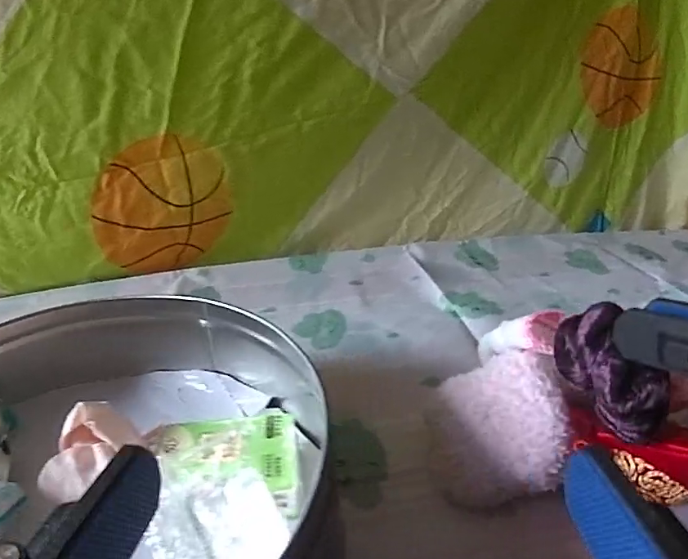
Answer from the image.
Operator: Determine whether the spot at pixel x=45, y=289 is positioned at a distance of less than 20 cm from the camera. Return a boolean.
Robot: false
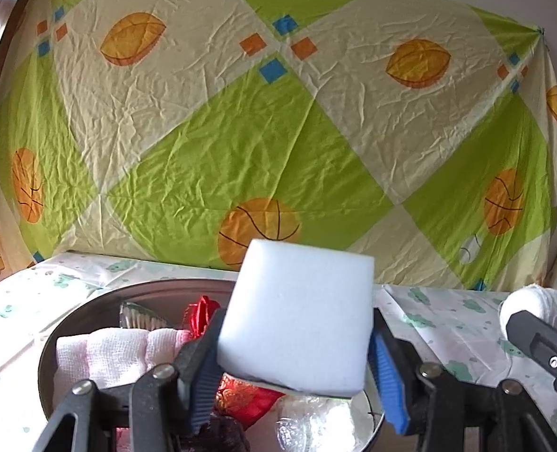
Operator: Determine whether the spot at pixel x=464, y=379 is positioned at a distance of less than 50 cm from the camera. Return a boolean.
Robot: true
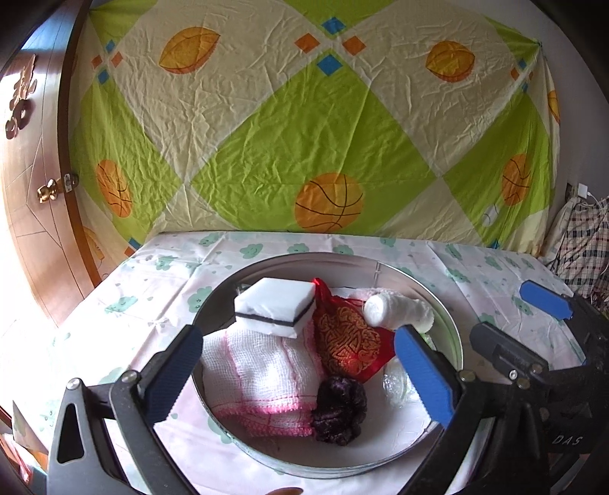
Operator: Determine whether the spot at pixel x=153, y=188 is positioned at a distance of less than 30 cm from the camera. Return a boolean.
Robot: false
